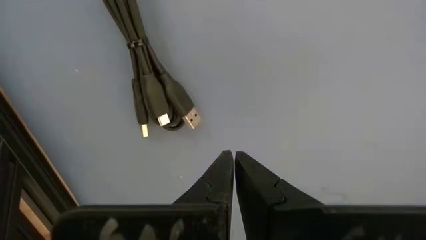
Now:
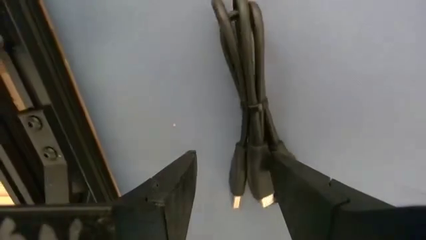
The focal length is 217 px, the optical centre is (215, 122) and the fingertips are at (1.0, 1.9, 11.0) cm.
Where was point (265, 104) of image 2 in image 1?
[146, 41]
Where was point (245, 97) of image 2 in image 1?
[129, 37]
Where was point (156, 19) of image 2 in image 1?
out of view
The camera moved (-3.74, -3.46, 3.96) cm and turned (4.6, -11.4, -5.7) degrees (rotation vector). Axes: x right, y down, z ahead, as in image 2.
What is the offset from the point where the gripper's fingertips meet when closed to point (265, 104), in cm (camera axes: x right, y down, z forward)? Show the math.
Match in image 1: (146, 41)
Lens distortion: small
Without the rotation = (146, 41) rotated by (-4.6, 11.4, 5.7) degrees = (199, 59)
Shift in x = 199 - 265 = -66 px
Pixels from centre = 199 - 215 = -16 px
Depth = (focal length × move right - pixels from centre × move ahead) / shift = (217 × (-3.74) - (-16) × 3.96) / (-66) = (-811.58 - (-63.36)) / (-66) = -748.22 / (-66) = 11.3 cm
Right of the camera = (x - centre x) × depth / focal length = (265 - 215) × 11.3 / 217 = 2.6 cm
Down from the camera = (y - centre y) × depth / focal length = (104 - 122) × 11.3 / 217 = -0.9 cm
Offset = (right, down, depth) - fingertips = (2.6, -0.9, 11.3) - (1.0, 1.9, 11.0) = (1.6, -2.8, 0.3) cm
Would closing now pinch that exact spot? no
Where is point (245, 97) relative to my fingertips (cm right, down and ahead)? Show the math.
Match in image 1: (129, 37)
Lens distortion: small
Without the rotation = (129, 37) rotated by (-4.6, 11.4, 5.7) degrees = (185, 55)
Shift in x = 185 - 245 = -60 px
Pixels from centre = 185 - 215 = -30 px
Depth = (focal length × move right - pixels from centre × move ahead) / shift = (217 × (-3.74) - (-30) × 3.96) / (-60) = (-811.58 - (-118.8)) / (-60) = -692.78 / (-60) = 11.5 cm
Right of the camera = (x - centre x) × depth / focal length = (245 - 215) × 11.5 / 217 = 1.6 cm
Down from the camera = (y - centre y) × depth / focal length = (97 - 122) × 11.5 / 217 = -1.3 cm
Offset = (right, down, depth) - fingertips = (1.6, -1.3, 11.5) - (1.0, 1.9, 11.0) = (0.6, -3.2, 0.5) cm
Would closing now pinch that exact spot? no
